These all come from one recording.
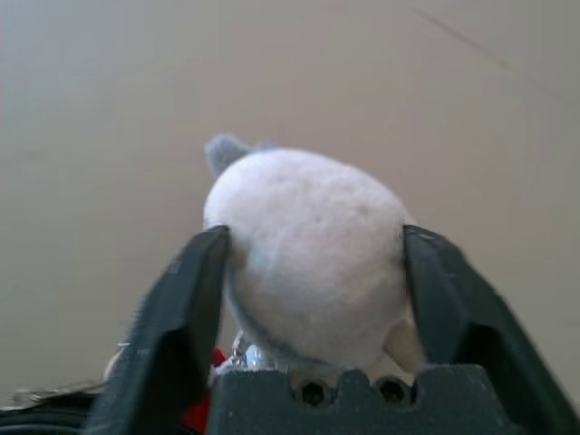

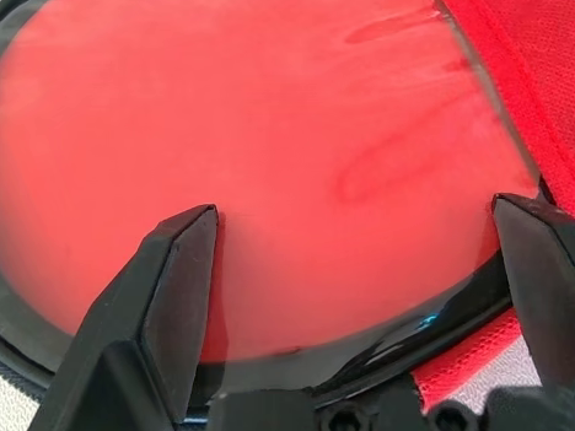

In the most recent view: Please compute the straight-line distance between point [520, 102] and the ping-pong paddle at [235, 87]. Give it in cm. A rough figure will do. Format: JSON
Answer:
{"answer_cm": 9}
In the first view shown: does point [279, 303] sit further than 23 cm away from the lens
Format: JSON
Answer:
{"answer": false}
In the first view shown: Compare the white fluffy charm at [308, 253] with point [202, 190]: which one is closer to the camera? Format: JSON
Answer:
{"answer": "white fluffy charm at [308, 253]"}
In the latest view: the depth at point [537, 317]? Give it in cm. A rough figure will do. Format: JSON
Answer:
{"answer_cm": 9}
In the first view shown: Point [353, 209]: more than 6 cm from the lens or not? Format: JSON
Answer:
{"answer": true}
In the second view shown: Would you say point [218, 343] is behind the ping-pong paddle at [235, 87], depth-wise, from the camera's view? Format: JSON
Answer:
{"answer": false}
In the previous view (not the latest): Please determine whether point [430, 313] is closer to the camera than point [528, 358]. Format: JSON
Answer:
{"answer": false}
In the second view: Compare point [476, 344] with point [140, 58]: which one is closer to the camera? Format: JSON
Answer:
{"answer": "point [476, 344]"}
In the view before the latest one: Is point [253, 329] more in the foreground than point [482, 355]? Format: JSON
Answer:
{"answer": false}
